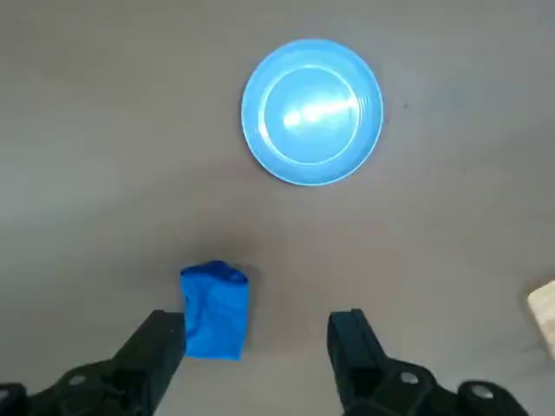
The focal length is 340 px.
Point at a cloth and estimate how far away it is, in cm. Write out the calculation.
Location: (215, 310)
Opposite edges: (215, 260), (215, 359)
Size in pixels = 359 − 260 = 99 px
Actual size ≈ 15.3 cm
Distance from the camera = focal length × actual size / size in pixels = 340 × 15.3 / 99 = 52.5 cm
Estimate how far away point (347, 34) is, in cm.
47.1
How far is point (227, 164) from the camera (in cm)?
50.0
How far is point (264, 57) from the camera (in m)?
0.47
